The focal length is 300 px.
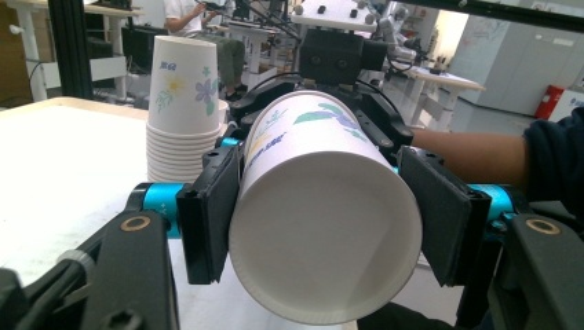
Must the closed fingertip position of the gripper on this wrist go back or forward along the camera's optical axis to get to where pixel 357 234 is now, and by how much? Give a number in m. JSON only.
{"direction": "back", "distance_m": 0.031}

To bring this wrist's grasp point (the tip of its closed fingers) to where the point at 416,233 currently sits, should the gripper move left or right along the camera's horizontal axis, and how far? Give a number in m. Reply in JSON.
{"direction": "right", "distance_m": 0.024}

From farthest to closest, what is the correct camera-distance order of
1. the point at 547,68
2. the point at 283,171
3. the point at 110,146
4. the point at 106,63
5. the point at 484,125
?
the point at 547,68 → the point at 484,125 → the point at 106,63 → the point at 110,146 → the point at 283,171

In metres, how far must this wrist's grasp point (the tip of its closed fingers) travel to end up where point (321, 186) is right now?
0.035

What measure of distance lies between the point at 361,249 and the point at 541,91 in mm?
5750

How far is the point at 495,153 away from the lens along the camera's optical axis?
1.093ft

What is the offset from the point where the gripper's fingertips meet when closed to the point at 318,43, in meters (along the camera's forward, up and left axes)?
(0.081, 0.087, -0.008)

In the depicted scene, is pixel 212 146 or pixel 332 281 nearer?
pixel 332 281

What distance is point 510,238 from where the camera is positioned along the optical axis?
0.065 metres

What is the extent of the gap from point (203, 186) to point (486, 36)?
17.784 ft

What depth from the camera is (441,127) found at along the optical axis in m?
2.690

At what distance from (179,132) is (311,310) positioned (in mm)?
225

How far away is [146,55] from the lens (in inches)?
135.73

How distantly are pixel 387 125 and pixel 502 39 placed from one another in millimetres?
5188

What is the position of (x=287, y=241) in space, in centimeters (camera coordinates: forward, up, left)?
(8.2, -2.1, 0.1)

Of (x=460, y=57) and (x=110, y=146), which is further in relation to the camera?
(x=460, y=57)

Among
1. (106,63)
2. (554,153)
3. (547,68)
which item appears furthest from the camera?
(547,68)

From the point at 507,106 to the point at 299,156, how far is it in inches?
219.55

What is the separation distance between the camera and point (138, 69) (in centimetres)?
345.7

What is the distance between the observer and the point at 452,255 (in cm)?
7.4

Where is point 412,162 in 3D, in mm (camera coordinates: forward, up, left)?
(97, 1, -39)

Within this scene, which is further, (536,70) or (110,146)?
(536,70)

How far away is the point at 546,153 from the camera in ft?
1.054

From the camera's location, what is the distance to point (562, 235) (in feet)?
0.205

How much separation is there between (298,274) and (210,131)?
22.5cm

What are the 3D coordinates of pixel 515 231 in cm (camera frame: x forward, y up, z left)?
(6.4, -1.4, -4.8)

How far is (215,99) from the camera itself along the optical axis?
28.2 cm
